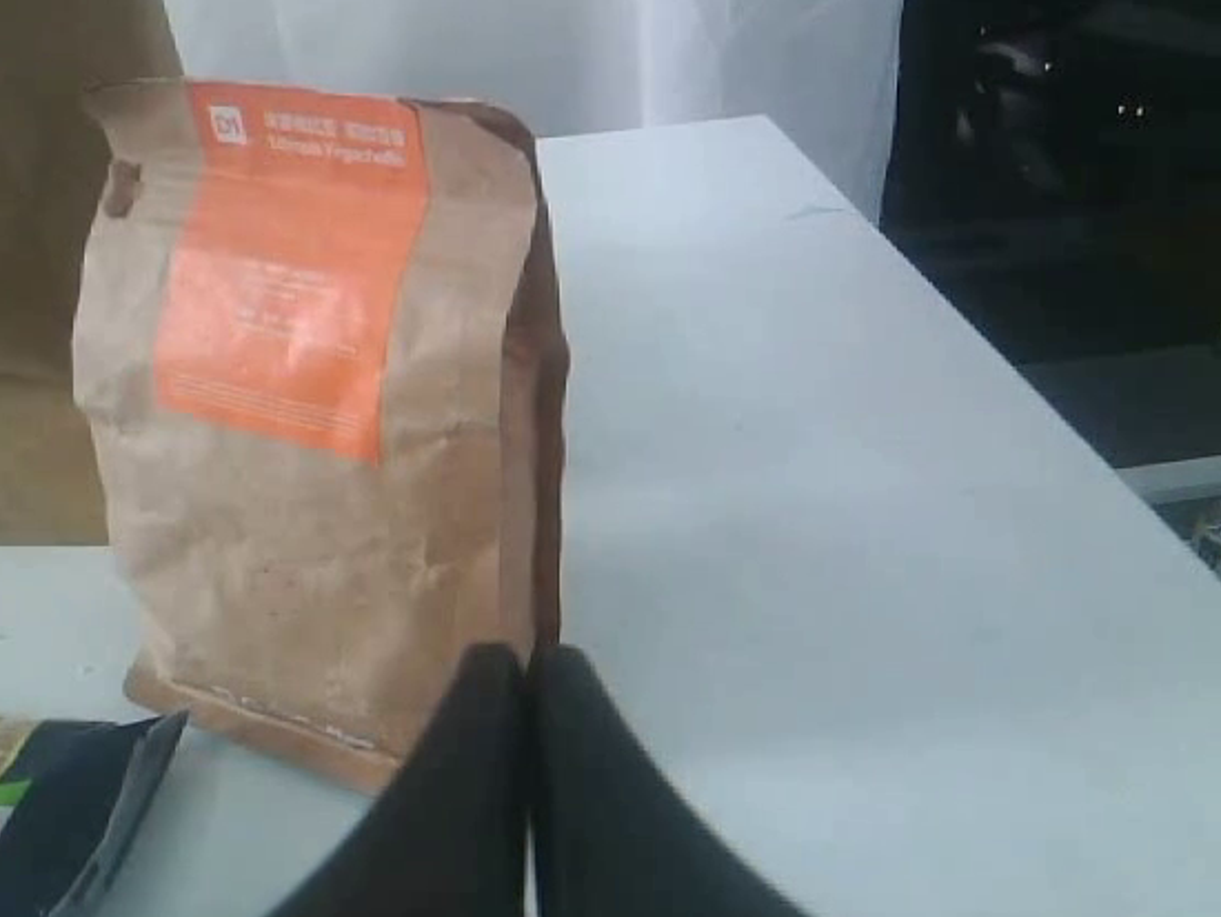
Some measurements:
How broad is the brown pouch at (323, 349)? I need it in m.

The brown pouch at (323, 349): about 0.134 metres.

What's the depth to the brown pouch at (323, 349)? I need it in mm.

Somewhere near 265 millimetres.

